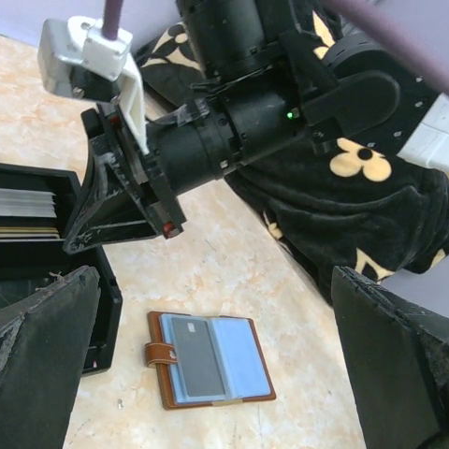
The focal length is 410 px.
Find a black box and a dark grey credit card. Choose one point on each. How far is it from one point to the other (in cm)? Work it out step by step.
Black box: at (2, 268), depth ≈ 33.9 cm
Dark grey credit card: at (195, 350), depth ≈ 43.6 cm
Offset in the image plane ≈ 18.6 cm
Depth offset = 43.6 - 33.9 = 9.7 cm
Straight-line distance = √(offset in the image plane² + depth offset²) = √(18.6² + 9.7²) = 21.0 cm
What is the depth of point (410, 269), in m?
0.803
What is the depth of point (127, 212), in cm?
30.8
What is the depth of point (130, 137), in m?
0.248
